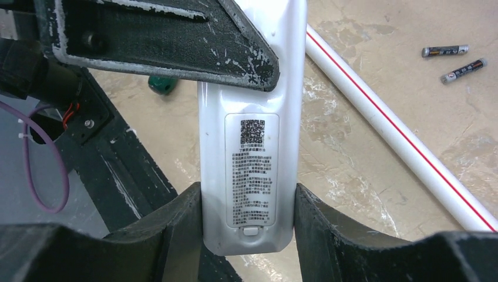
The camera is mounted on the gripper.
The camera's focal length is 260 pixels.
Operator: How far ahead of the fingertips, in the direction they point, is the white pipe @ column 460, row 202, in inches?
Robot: Estimated 1.4 inches.
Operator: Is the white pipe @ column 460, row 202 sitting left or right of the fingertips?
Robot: Right.
